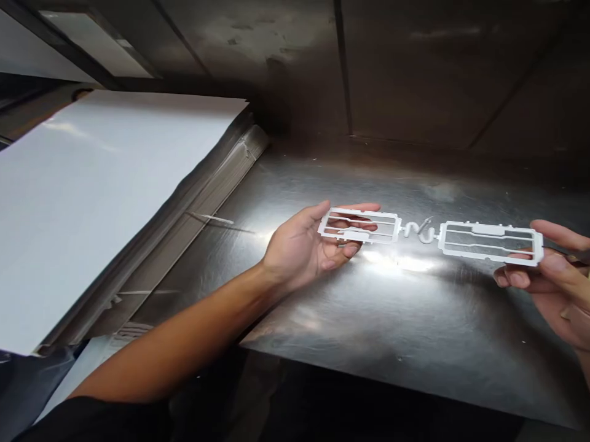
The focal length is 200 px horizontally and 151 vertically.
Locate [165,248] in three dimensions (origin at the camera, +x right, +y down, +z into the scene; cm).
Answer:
(-18.0, 5.4, 36.7)

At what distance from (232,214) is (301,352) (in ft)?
1.003

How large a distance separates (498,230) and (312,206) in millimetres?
192

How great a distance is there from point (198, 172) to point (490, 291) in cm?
49.4

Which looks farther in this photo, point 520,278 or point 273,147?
point 273,147

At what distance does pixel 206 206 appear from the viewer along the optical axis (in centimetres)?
39.9

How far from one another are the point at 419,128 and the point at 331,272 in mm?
438

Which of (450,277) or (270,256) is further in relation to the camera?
(450,277)

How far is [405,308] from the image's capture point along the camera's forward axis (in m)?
0.238

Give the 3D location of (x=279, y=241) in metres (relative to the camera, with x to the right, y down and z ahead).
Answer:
(-0.012, 0.027, 0.204)

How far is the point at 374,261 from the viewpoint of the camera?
28.2cm

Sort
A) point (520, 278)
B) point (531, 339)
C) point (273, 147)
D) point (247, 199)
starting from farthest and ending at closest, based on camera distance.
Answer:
1. point (273, 147)
2. point (247, 199)
3. point (531, 339)
4. point (520, 278)

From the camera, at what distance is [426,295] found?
23.6 cm

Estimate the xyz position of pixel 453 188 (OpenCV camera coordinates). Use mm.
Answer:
(288, -81, 294)

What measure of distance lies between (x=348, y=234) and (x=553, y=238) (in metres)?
0.195

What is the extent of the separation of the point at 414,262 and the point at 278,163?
37.9 cm

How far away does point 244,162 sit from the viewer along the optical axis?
1.414 ft

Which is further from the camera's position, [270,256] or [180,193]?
[180,193]

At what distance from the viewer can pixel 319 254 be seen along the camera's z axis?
240 millimetres

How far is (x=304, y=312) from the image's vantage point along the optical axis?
11.17 inches

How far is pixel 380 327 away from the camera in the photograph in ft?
0.785

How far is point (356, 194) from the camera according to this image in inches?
13.70

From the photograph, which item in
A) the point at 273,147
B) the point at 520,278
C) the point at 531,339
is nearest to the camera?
the point at 520,278
